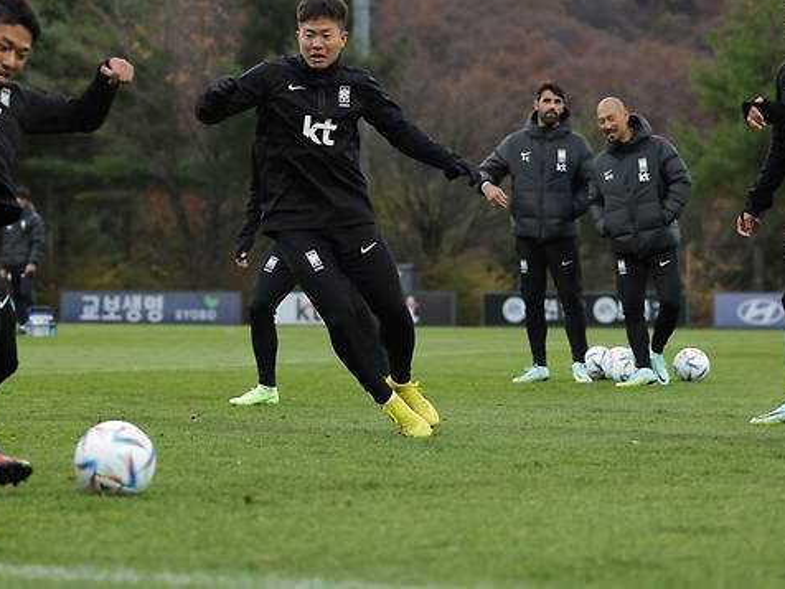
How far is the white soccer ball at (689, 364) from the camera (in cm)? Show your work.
Endpoints: (672, 364), (710, 364)
True size ≈ 32.2 cm
Size in pixels = 710 − 672 = 38 px
Focal length ≈ 1960 px
Distance from the camera = focal length × true size ÷ size in pixels = 1960 × 32.2 ÷ 38 = 1660.8 cm
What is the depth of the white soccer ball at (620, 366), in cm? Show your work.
Endpoints: (619, 346), (619, 382)
True size ≈ 30.1 cm
Size in pixels = 382 − 346 = 36 px
Distance from the camera = focal length × true size ÷ size in pixels = 1960 × 30.1 ÷ 36 = 1638.8 cm
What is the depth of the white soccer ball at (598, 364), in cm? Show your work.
Endpoints: (598, 345), (594, 379)
True size ≈ 29.2 cm
Size in pixels = √((598 − 594)² + (379 − 345)²) = 34 px
Distance from the camera = focal length × true size ÷ size in pixels = 1960 × 29.2 ÷ 34 = 1683.3 cm
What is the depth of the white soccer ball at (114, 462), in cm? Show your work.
Endpoints: (72, 457), (156, 457)
True size ≈ 32.1 cm
Size in pixels = 156 − 72 = 84 px
Distance from the camera = focal length × true size ÷ size in pixels = 1960 × 32.1 ÷ 84 = 749.0 cm
